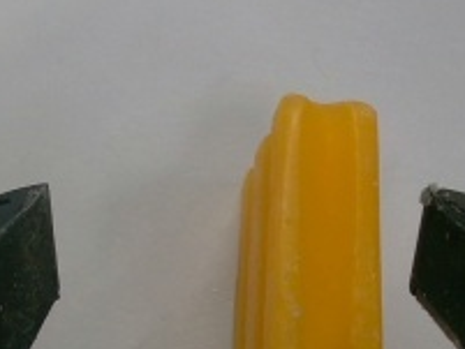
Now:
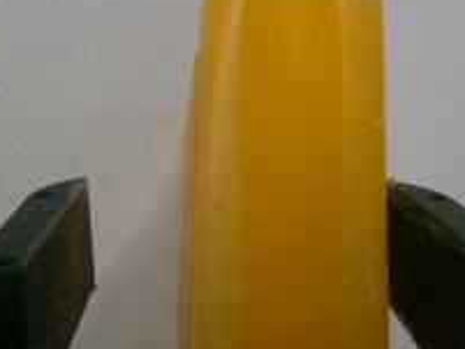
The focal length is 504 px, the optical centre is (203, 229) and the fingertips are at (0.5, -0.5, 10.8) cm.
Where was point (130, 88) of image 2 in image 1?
[204, 162]
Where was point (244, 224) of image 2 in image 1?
[298, 237]
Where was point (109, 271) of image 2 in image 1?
[183, 287]
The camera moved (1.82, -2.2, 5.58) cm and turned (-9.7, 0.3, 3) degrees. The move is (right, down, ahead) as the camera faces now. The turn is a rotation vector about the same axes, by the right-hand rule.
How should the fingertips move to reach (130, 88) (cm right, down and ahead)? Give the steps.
Same point in image 1: (204, 162)
Lens distortion: small
With the camera's turn undone = (204, 162) rotated by (9.7, -0.3, -3) degrees = (195, 72)
Shift in x = 195 - 130 = 65 px
Pixels from centre = 195 - 203 = -8 px
Depth = (focal length * move right - pixels from centre * move ahead) / shift = (504 * 1.82 - (-8) * 5.58) / 65 = (917.28 - (-44.64)) / 65 = 961.92 / 65 = 14.8 cm
Right of the camera = (x - centre x) * depth / focal length = (130 - 203) * 14.8 / 504 = -2.1 cm
Down from the camera = (y - centre y) * depth / focal length = (88 - 229) * 14.8 / 504 = -4.1 cm
Offset = (right, down, depth) - fingertips = (-2.1, -4.1, 14.8) - (0.5, -0.5, 10.8) = (-2.6, -3.6, 4.0) cm
Between the fingers? no
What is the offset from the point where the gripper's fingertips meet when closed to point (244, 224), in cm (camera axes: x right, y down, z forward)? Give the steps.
Same point in image 1: (298, 237)
Lens distortion: small
With the camera's turn undone = (298, 237) rotated by (9.7, -0.3, -3) degrees = (294, 146)
Shift in y = 146 - 224 = -78 px
Pixels from centre = 146 - 229 = -83 px
Depth = (focal length * move down - pixels from centre * move ahead) / shift = (504 * (-2.2) - (-83) * 5.58) / (-78) = (-1108.8 - (-463.14)) / (-78) = -645.66 / (-78) = 8.3 cm
Right of the camera = (x - centre x) * depth / focal length = (244 - 203) * 8.3 / 504 = 0.7 cm
Down from the camera = (y - centre y) * depth / focal length = (224 - 229) * 8.3 / 504 = -0.1 cm
Offset = (right, down, depth) - fingertips = (0.7, -0.1, 8.3) - (0.5, -0.5, 10.8) = (0.2, 0.4, -2.5) cm
Between the fingers? yes
